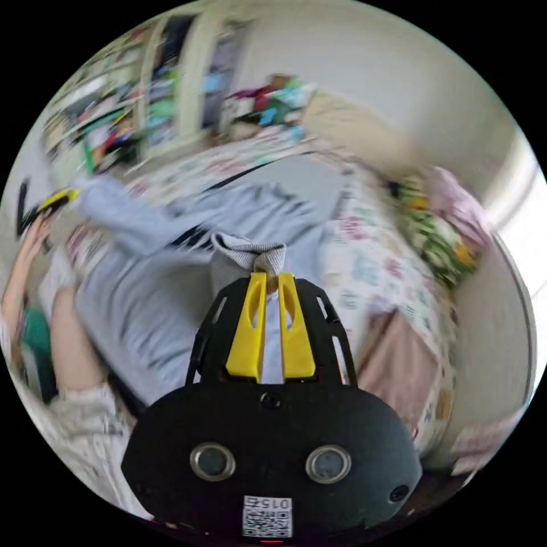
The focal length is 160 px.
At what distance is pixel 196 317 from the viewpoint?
0.933ft

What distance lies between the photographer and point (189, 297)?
300 millimetres

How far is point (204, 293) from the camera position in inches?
12.19
